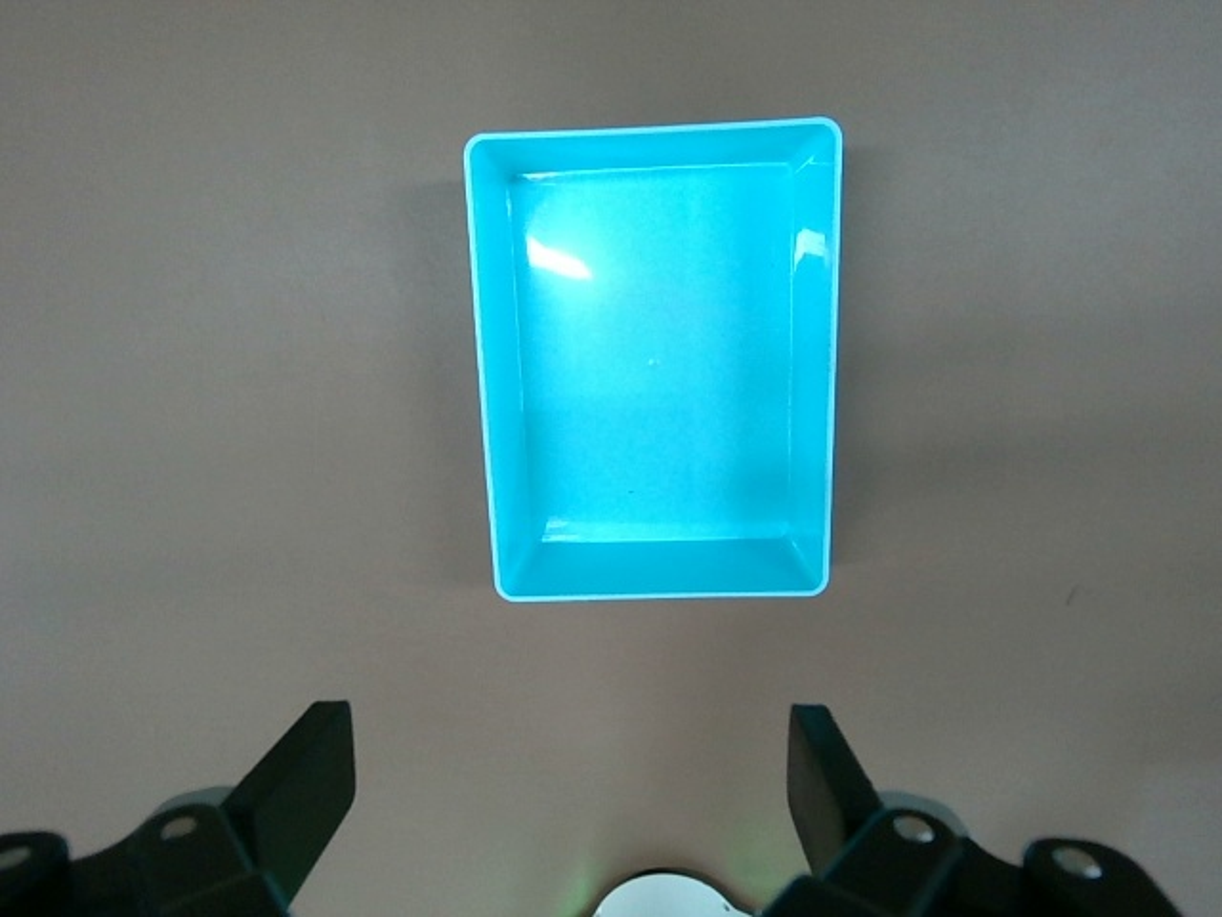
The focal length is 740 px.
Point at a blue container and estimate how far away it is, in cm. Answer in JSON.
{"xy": [655, 266], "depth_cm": 58.3}
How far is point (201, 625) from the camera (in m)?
0.669
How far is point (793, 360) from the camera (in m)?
0.592
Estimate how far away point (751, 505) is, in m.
0.624
